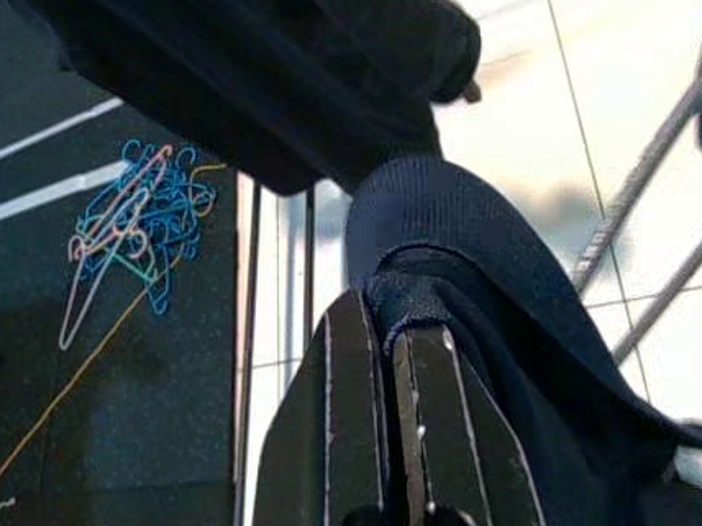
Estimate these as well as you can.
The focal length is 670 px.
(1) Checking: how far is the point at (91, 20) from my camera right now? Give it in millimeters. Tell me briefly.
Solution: Depth: 601mm.
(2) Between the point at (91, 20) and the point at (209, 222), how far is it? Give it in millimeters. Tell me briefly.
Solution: Around 716mm, point to point.
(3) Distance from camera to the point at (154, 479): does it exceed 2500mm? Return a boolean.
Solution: false
